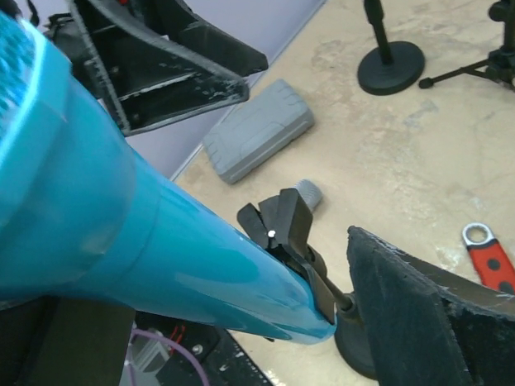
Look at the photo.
<question>My fingers vs the red-handled wrench: how far apart, left to right?</question>
<answer>27.4 centimetres to the right.</answer>
<question>Left or right of the gripper: the blue microphone?</question>
<answer>Left.</answer>
<question>Give the along-axis distance from the fingertip plane to the red-handled wrench.</question>
<answer>12.6 centimetres.</answer>
<question>the depth at the blue microphone?</question>
<answer>5.4 centimetres.</answer>
